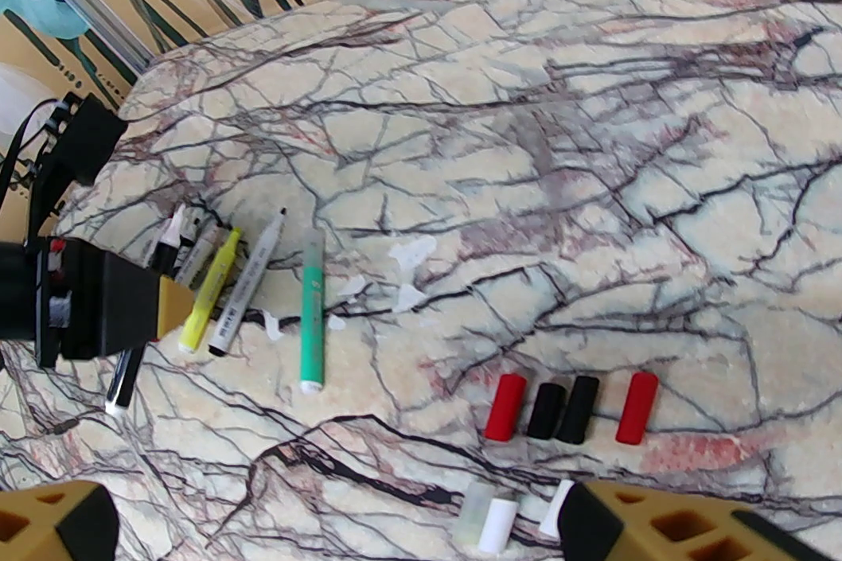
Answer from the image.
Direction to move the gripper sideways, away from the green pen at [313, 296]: right.
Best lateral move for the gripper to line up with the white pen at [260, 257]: left.
